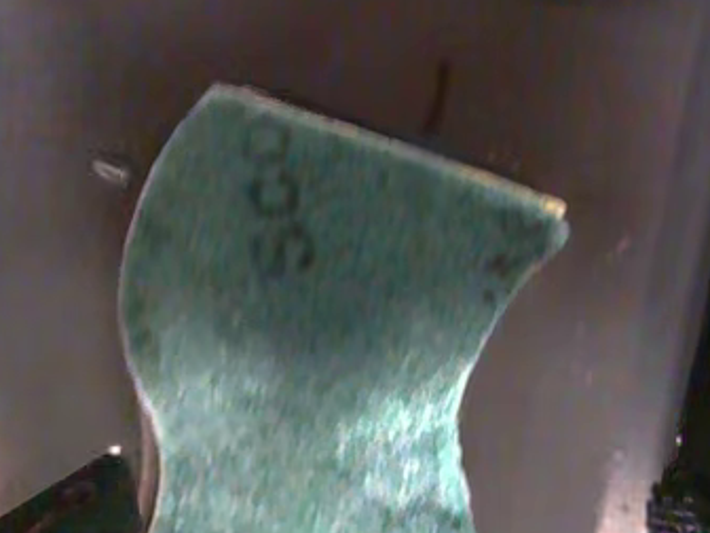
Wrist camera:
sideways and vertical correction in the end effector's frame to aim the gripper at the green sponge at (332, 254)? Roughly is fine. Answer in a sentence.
Aligning the claw with the green sponge at (332, 254) in the gripper's frame takes 1 cm left and 2 cm up.
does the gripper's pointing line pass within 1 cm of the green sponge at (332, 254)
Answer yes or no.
No.
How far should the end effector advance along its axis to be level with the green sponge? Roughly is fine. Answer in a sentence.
Measured along the approach axis, the fingertips are short of the green sponge by 3 cm.
